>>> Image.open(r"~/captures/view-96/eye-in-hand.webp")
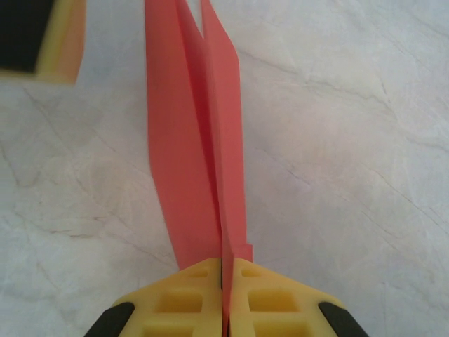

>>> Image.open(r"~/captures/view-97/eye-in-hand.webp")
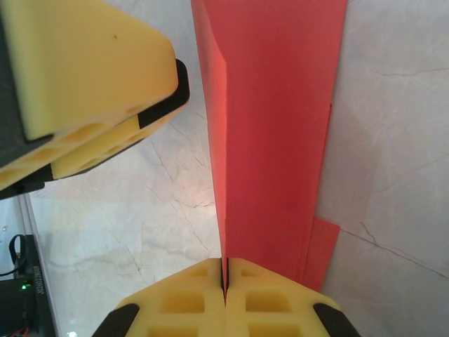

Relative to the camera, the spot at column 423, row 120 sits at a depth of 81 mm.
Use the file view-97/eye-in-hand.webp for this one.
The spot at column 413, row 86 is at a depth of 84 mm.
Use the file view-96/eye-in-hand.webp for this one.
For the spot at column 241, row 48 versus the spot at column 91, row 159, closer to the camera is the spot at column 91, row 159.
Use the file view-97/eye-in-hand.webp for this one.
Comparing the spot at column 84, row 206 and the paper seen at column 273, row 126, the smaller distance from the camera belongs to the paper seen at column 273, row 126.
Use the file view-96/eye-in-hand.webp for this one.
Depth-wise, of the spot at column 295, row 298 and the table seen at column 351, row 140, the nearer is the spot at column 295, row 298.
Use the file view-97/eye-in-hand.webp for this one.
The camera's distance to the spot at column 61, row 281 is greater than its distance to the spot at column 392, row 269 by 211 mm.
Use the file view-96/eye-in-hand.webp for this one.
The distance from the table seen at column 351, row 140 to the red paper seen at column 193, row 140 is 109 mm.
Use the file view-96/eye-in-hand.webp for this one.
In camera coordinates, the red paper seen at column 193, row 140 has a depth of 151 mm.
